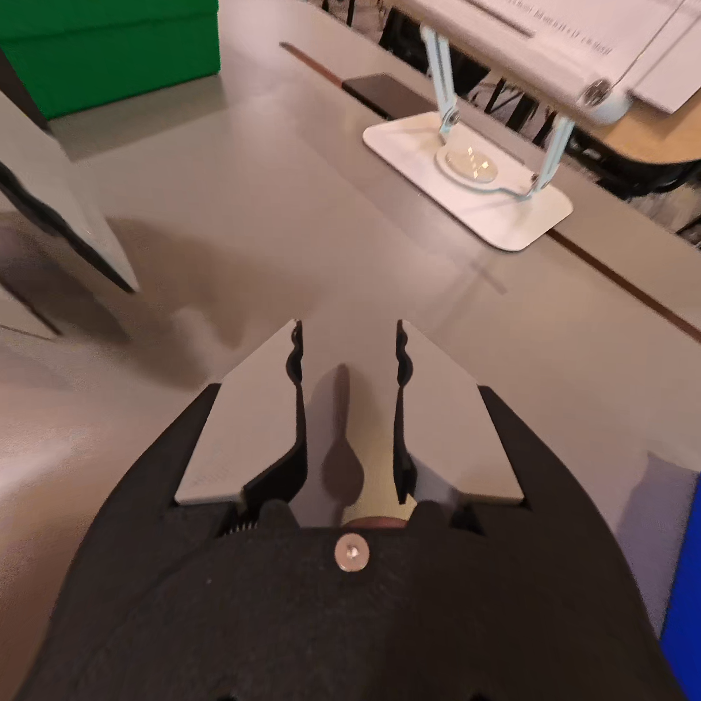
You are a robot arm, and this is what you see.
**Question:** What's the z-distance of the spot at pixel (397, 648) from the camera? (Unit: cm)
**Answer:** roughly 4.0 centimeters

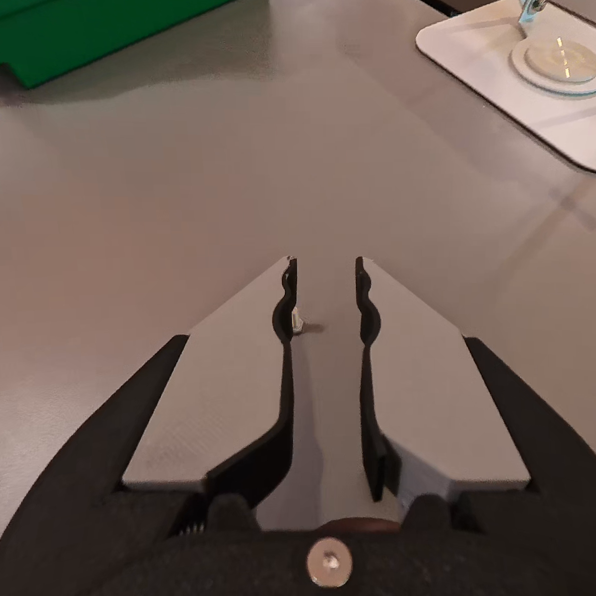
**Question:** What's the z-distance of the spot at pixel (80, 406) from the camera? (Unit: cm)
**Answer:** roughly 20.3 centimeters

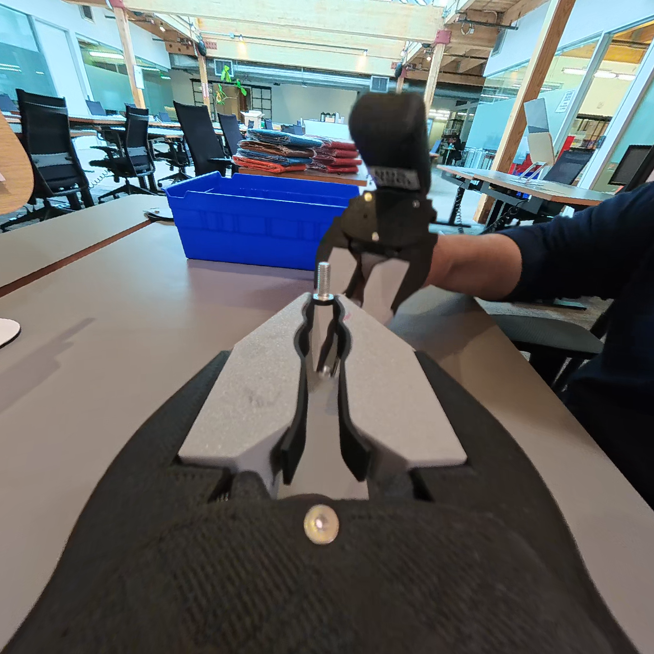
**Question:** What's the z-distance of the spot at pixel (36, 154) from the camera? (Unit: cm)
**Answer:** roughly 208.7 centimeters

